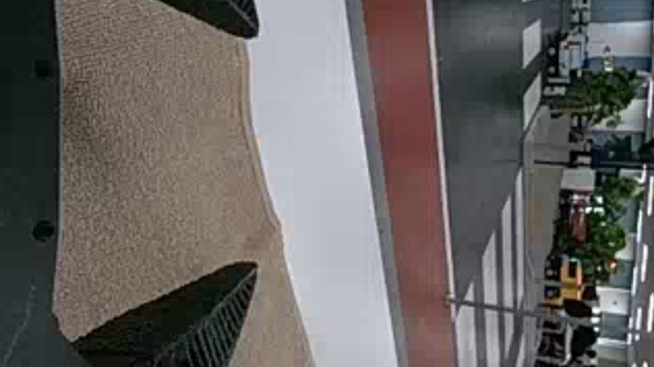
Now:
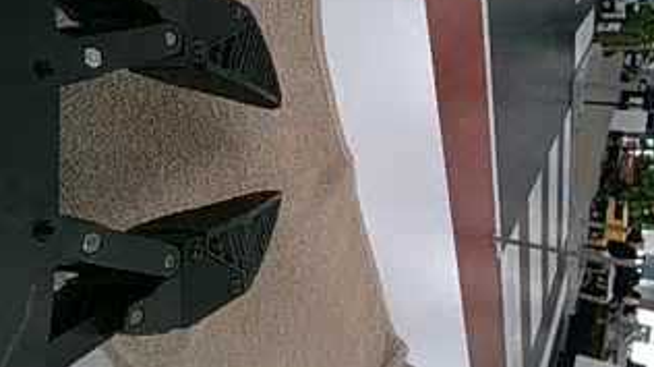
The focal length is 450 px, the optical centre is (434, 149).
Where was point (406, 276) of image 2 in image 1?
[337, 339]
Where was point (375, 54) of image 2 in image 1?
[305, 127]
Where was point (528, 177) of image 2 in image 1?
[482, 235]
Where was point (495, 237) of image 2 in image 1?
[449, 299]
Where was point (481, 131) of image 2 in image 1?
[433, 191]
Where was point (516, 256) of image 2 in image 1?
[471, 318]
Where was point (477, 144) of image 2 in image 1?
[429, 204]
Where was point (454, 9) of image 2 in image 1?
[405, 74]
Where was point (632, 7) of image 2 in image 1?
[575, 73]
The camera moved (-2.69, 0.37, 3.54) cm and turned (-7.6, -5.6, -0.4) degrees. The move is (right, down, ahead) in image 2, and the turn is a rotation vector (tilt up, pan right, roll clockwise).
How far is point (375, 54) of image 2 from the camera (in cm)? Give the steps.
Same point in image 1: (305, 127)
Lens distortion: small
Corrected for the turn = (305, 127) rotated by (7.6, 5.6, 0.4) degrees = (350, 67)
Parallax in x = 350 - 375 = -25 px
Pixels from centre = 350 - 434 = -84 px
Depth = (focal length * move right - pixels from centre * move ahead) / parallax = (450 * (-2.69) - (-84) * 3.54) / (-25) = (-1210.5 - (-297.36)) / (-25) = -913.14 / (-25) = 36.5 cm
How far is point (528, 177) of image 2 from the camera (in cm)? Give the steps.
Same point in image 1: (482, 235)
Lens distortion: small
Corrected for the turn = (482, 235) rotated by (7.6, 5.6, 0.4) degrees = (526, 176)
Parallax in x = 526 - 528 = -2 px, too small to triangulate
Depth by eye ~ 452.4 cm
